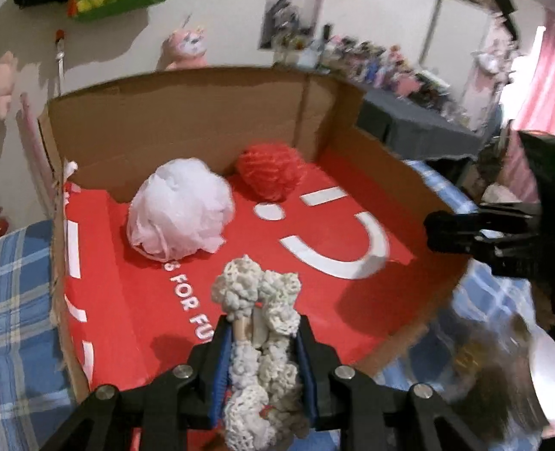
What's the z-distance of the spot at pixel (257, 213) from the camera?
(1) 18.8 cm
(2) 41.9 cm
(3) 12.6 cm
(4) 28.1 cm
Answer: (4) 28.1 cm
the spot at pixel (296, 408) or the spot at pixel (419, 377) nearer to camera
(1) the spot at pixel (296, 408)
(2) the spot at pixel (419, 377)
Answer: (1) the spot at pixel (296, 408)
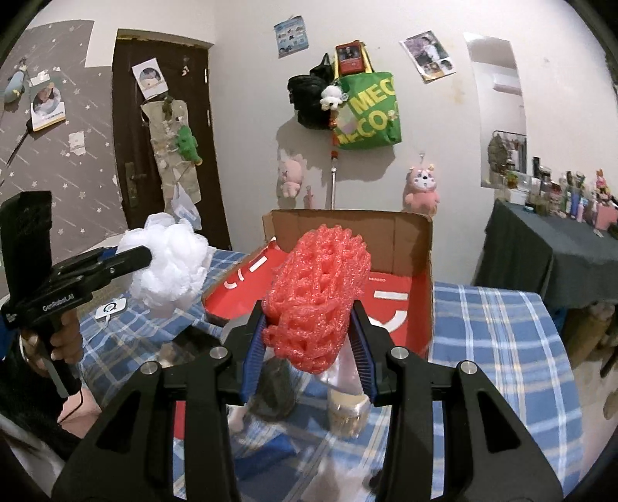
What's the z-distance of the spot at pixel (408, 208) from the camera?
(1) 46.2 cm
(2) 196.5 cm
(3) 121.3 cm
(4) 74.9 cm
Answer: (3) 121.3 cm
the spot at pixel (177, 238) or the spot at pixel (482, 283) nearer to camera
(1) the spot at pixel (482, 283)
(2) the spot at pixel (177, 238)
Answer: (2) the spot at pixel (177, 238)
